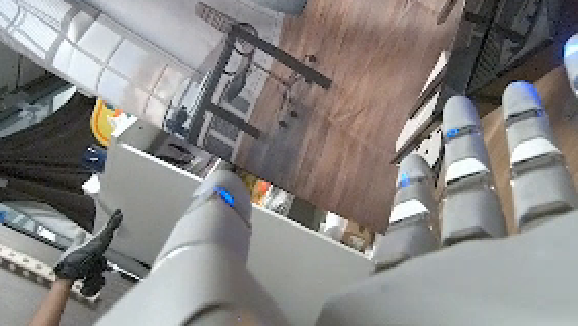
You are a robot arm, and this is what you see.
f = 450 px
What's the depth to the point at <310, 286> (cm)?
168.3 cm.
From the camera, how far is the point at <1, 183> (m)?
1.930 m.
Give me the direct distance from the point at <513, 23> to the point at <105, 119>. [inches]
80.2 in.
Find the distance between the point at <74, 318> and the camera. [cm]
161.4 cm.
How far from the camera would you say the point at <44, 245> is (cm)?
179.8 cm.
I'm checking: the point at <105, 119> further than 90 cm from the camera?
Yep.
